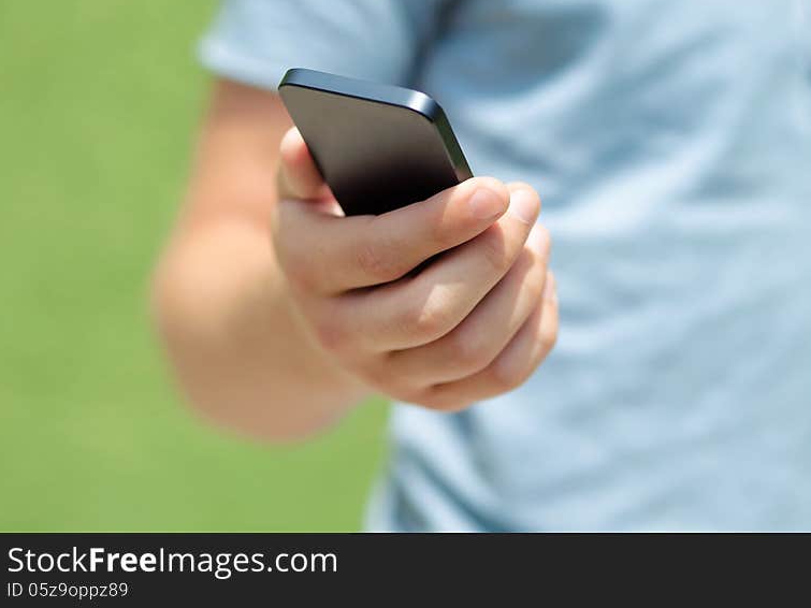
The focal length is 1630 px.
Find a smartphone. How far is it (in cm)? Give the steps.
Position in the image: (373, 140)
Endpoints: (278, 86), (454, 185)
Size in pixels = √((454 − 278)² + (185 − 86)²) = 202 px
True size ≈ 7.0 cm
Depth = focal length × true size / size in pixels = 1630 × 7.0 / 202 = 56.5 cm
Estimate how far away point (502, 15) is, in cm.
77.3
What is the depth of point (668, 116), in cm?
77.1
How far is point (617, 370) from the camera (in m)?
0.789
